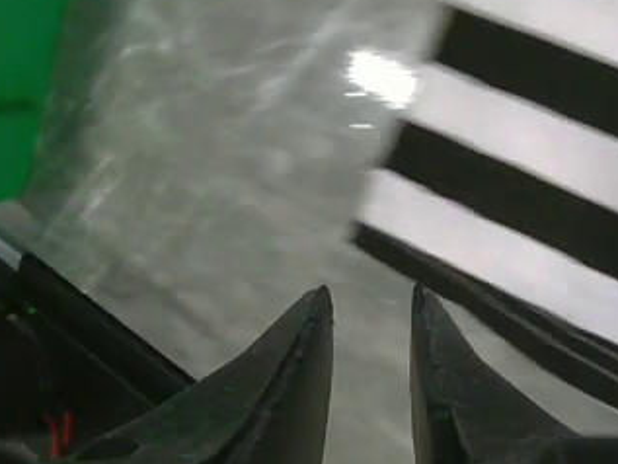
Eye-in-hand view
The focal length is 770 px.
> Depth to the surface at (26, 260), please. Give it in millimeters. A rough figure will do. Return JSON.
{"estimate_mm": 359}
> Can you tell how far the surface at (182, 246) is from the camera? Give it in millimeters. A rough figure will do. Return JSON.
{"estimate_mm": 309}
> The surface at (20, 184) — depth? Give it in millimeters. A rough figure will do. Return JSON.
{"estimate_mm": 339}
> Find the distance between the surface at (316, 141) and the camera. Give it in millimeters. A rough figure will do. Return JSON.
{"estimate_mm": 266}
